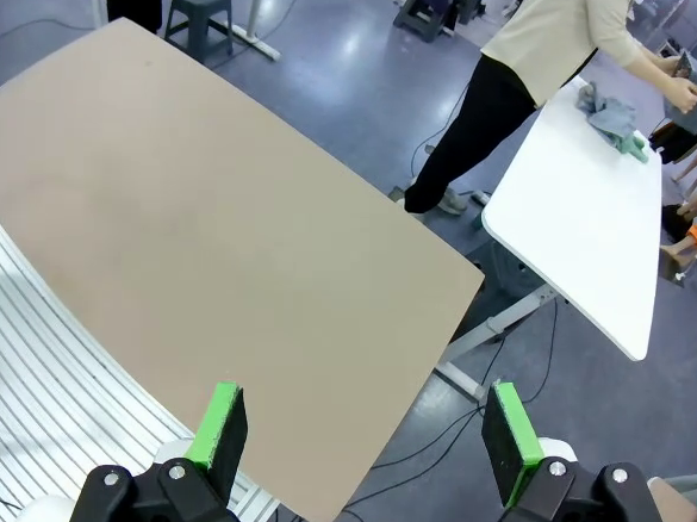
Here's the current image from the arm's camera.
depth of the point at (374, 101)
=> About 242.4 centimetres
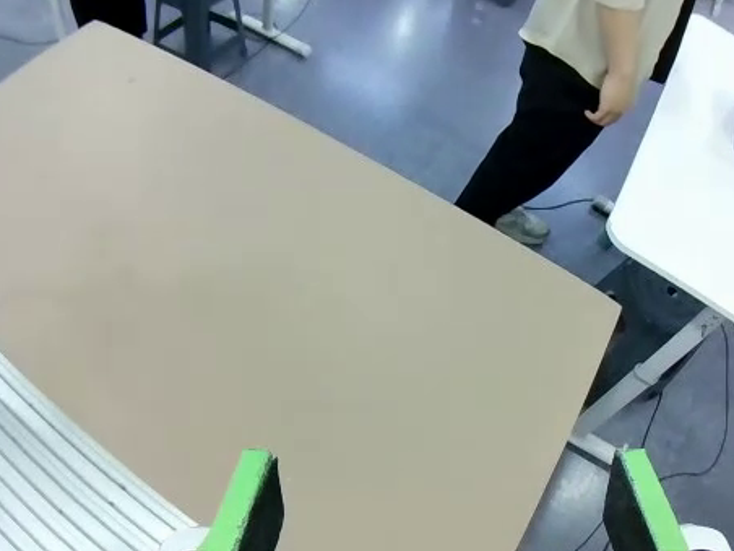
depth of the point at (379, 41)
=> About 264.6 centimetres
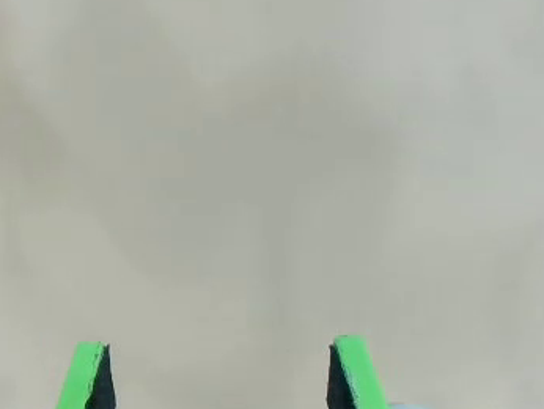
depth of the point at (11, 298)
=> About 36.4 centimetres
